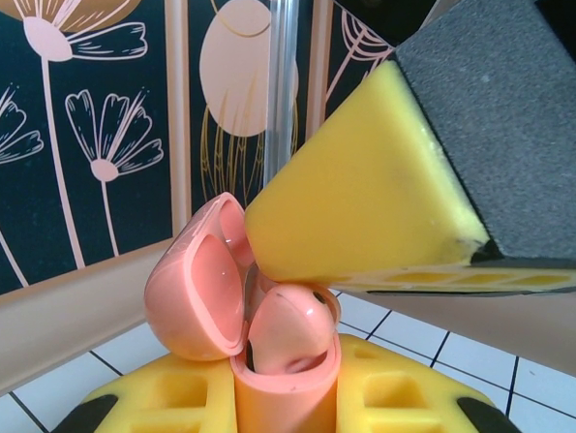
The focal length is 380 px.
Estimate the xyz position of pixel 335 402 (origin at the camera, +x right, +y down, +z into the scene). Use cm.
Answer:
(0.8, 3.3, 6.8)

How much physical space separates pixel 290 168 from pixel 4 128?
48.9 cm

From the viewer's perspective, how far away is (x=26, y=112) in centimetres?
43.9

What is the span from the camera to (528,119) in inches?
2.30

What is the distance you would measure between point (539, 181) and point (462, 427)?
37 millimetres

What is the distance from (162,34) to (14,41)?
0.203 meters

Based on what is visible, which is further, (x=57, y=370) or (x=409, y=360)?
(x=57, y=370)

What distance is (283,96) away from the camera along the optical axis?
31.13 inches

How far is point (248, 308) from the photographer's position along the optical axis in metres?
0.081

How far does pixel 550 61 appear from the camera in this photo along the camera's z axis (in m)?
0.062

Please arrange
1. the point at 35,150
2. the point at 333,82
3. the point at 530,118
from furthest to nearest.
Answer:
the point at 333,82
the point at 35,150
the point at 530,118

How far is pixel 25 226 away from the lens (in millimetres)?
464

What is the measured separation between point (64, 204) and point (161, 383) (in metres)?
0.512

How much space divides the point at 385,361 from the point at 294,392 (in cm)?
2.0

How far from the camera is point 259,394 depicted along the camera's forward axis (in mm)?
65

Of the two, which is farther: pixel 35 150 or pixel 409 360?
pixel 35 150

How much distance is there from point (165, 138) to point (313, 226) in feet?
1.935

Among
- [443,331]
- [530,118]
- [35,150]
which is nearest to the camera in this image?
[530,118]

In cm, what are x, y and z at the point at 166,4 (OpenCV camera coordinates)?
(-17.9, -31.4, 55.7)

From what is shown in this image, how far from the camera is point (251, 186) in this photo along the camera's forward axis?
81.3 cm

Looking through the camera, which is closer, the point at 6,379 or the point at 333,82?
the point at 6,379

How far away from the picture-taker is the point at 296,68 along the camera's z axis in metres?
0.778

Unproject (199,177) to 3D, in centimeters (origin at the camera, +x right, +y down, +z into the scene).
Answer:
(-15.9, -7.0, 68.8)
